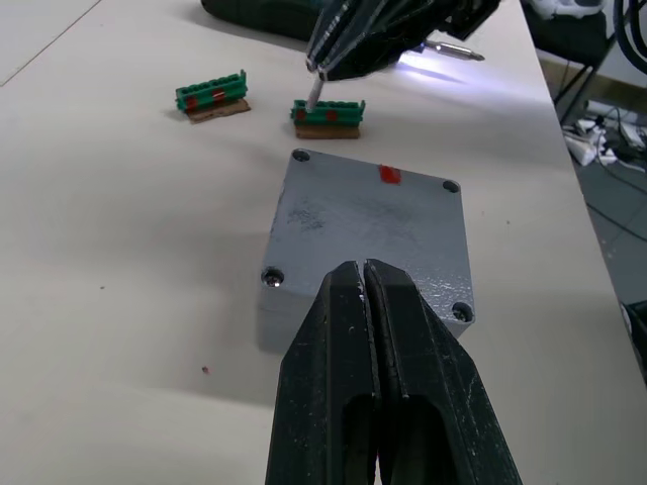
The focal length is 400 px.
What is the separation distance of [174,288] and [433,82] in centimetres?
25.0

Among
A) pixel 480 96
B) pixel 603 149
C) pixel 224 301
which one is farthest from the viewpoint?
pixel 603 149

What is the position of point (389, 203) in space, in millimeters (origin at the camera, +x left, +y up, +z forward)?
(-26, 15, 157)

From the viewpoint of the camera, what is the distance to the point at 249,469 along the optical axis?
134mm

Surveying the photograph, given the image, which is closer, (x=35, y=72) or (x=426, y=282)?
(x=426, y=282)

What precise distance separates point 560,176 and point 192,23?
0.29 meters

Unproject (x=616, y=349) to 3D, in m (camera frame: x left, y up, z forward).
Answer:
(-0.143, -0.052, 0.191)

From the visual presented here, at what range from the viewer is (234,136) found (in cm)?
23.9

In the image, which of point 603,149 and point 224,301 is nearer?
point 224,301

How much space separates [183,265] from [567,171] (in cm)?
25.7

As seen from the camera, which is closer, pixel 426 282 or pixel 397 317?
pixel 397 317

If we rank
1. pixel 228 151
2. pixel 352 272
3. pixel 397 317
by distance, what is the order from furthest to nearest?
pixel 228 151
pixel 352 272
pixel 397 317

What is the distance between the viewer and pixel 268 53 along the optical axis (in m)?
0.29

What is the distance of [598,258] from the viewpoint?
22.6 centimetres

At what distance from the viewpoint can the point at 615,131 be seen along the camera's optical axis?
4.416 ft

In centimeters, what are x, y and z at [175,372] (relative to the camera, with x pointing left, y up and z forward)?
(5.6, -4.9, 14.9)

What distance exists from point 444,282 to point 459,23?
12.5 cm

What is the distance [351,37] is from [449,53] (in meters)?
0.24

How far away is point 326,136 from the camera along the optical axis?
0.25m

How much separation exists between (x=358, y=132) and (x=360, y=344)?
0.21m

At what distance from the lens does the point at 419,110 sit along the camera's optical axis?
0.930 feet

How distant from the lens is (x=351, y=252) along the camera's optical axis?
0.14 metres

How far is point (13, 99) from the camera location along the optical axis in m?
0.22
